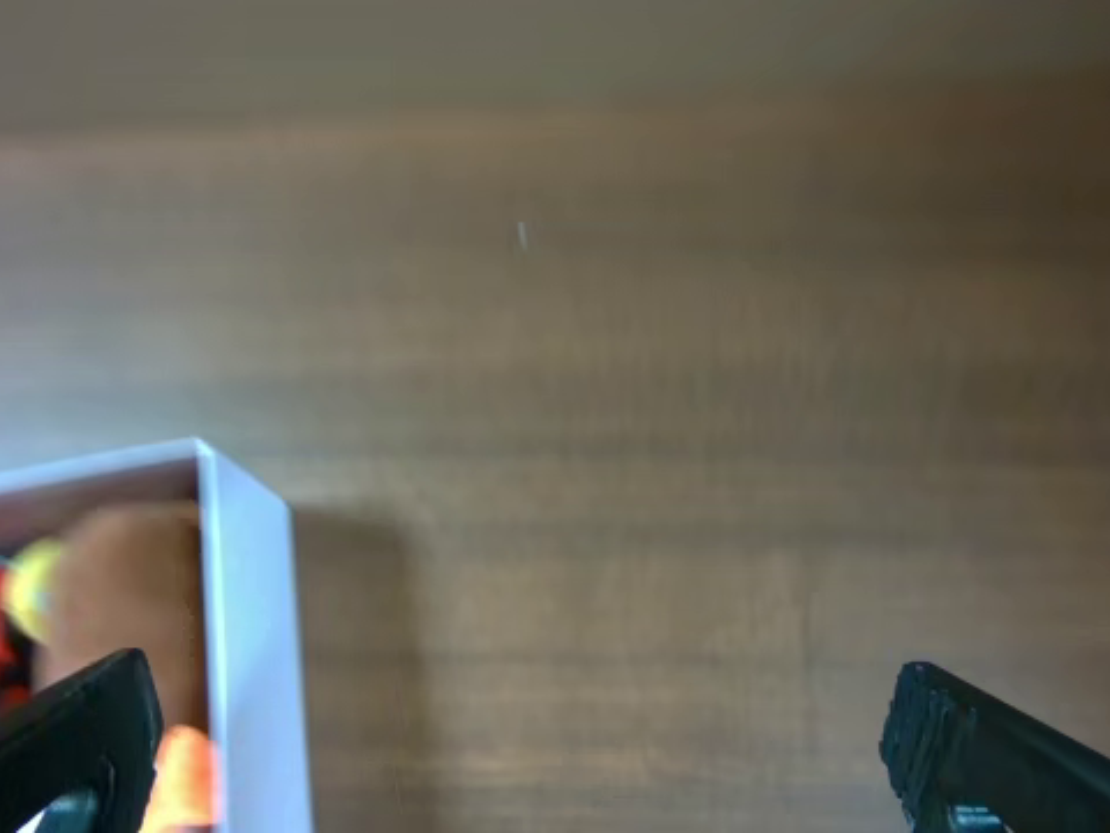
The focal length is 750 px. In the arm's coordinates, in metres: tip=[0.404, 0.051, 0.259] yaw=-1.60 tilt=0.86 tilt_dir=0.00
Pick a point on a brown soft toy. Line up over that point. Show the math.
Brown soft toy: pixel (121, 602)
Going straight down, the gripper lands at: (556, 737)
Error right in the image: about -0.165 m
Error up in the image: about 0.044 m
Image right, in the arm's axes = (cos(yaw), sin(yaw)) = (cos(-1.60), sin(-1.60)) = (-0.029, -1.000)
Image up, in the arm's axes = (-sin(yaw), cos(yaw)) = (1.000, -0.029)
Move = error right * image right + error up * image up = -0.165 * (-0.029, -1.000) + 0.044 * (1.000, -0.029) = (0.049, 0.164) m
Target = tip + move = (0.404, 0.051) + (0.049, 0.164) = (0.453, 0.215) m
Length of the move = sqrt(0.049^2 + 0.164^2) = 0.171 m
Already lined up (within 0.02 m)? 0.171 >= 0.02, so no
